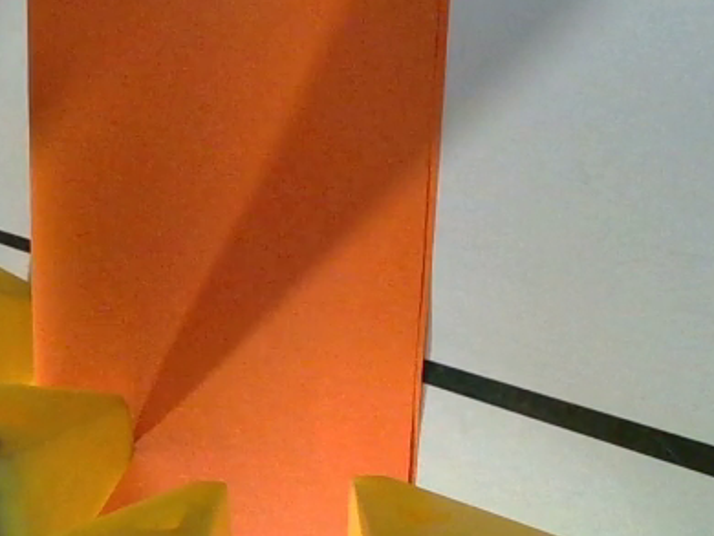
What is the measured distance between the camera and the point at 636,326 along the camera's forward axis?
10.0cm

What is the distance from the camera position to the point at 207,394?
14.5cm

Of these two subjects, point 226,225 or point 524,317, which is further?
point 226,225

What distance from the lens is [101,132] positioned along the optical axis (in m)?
0.149

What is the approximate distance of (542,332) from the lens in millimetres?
108

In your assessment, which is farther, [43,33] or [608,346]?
[43,33]

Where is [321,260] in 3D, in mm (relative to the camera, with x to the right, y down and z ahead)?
(-7, -1, 129)

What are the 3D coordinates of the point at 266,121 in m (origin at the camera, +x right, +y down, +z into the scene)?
(-0.017, -0.027, 0.131)

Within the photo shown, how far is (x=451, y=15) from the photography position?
11.0 cm

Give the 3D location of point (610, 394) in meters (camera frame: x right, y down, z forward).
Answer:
(0.034, 0.017, 0.103)

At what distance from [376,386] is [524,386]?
0.026 m

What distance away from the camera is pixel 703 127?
0.093 meters

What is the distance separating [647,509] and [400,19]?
80mm

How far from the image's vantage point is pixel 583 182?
0.335 ft

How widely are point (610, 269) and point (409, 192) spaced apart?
0.033m

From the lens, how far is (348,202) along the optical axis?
0.407 ft

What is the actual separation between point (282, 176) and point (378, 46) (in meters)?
0.029

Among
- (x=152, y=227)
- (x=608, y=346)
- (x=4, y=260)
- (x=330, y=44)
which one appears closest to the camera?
(x=608, y=346)

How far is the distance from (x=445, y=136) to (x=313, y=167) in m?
0.026

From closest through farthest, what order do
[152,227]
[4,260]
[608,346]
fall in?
[608,346] → [152,227] → [4,260]

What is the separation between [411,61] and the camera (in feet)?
0.377

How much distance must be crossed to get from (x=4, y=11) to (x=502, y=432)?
0.166m
